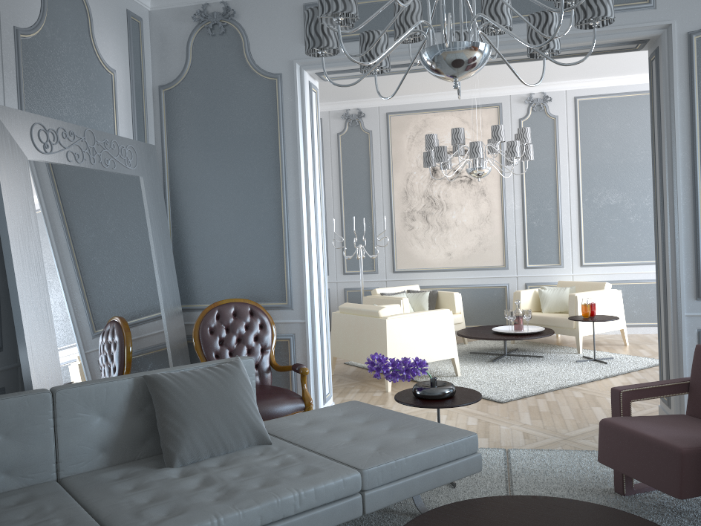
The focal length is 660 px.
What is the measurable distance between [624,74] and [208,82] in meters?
4.73

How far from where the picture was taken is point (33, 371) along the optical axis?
2749 millimetres

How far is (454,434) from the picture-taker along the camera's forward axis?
8.52ft

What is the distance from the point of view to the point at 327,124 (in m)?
7.68

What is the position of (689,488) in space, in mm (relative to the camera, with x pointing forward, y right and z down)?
(2346, 1201, 798)

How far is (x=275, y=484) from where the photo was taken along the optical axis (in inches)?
84.5

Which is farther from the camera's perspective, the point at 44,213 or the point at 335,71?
the point at 335,71

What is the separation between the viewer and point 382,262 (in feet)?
25.0

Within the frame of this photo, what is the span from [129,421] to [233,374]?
415 mm

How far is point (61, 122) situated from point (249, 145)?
1.18m

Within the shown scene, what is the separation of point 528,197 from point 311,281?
3.98 m

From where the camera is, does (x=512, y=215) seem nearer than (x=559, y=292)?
No

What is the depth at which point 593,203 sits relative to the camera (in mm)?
7105

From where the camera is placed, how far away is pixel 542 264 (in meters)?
7.24

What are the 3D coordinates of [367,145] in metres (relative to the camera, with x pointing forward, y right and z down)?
(7.60, 0.19, -1.35)

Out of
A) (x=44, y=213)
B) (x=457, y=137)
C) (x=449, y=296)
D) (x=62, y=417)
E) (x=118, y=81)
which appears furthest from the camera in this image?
(x=449, y=296)

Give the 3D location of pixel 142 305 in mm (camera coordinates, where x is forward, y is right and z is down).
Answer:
(3693, -1168, 239)

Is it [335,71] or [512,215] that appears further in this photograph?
[512,215]

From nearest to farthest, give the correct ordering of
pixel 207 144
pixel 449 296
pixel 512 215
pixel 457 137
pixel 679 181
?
pixel 679 181, pixel 207 144, pixel 457 137, pixel 449 296, pixel 512 215

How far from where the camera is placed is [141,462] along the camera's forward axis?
242 centimetres

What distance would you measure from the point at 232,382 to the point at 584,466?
177 cm

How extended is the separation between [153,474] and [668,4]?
3.44 meters

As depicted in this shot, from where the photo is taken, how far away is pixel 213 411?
246 centimetres
